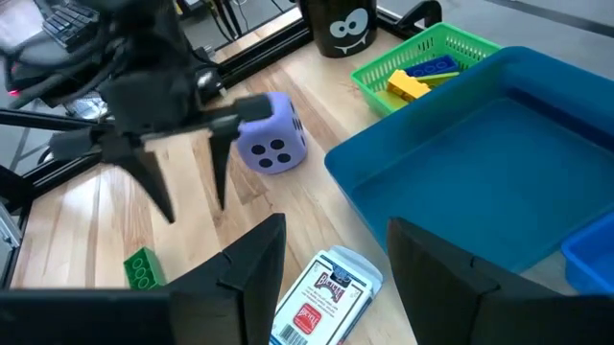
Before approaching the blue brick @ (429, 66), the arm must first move 15.6 cm to the right and 4.4 cm up.
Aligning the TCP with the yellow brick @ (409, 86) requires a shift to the right.
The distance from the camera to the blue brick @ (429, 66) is 42.5 cm.
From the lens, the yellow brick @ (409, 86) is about 38.2 cm away.
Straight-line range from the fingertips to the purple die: 28.5 cm.
